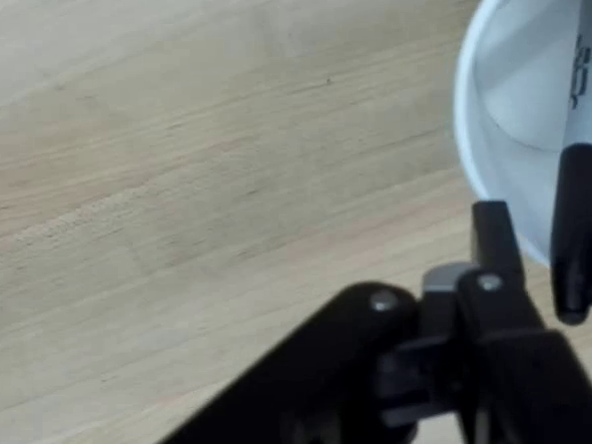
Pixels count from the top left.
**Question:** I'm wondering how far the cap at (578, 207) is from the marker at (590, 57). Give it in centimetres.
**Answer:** 5.8

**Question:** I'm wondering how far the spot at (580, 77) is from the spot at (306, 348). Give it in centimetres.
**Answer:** 13.0

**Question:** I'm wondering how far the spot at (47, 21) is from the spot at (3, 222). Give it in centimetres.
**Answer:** 7.8

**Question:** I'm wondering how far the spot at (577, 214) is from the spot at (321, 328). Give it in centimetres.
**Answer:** 8.0

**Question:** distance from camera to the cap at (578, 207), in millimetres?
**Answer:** 164

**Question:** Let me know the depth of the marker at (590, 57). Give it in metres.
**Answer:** 0.197

